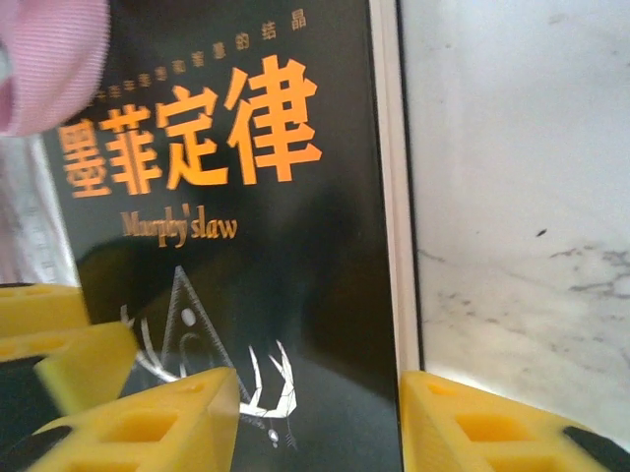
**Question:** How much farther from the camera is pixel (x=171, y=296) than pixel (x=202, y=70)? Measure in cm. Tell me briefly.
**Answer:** Pixel (x=171, y=296) sits 2.9 cm further back.

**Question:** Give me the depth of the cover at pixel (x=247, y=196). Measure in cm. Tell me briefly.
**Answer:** Around 10.1 cm.

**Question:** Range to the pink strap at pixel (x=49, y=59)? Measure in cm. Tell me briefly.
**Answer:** It's 11.2 cm away.

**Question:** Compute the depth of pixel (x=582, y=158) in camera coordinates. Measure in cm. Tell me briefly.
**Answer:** I'd estimate 7.6 cm.

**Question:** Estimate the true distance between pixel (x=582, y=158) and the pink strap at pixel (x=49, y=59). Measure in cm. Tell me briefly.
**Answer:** They're about 14.0 cm apart.

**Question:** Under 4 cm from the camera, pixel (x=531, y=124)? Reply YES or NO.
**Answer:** NO

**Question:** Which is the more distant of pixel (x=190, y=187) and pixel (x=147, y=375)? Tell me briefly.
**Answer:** My answer is pixel (x=147, y=375).

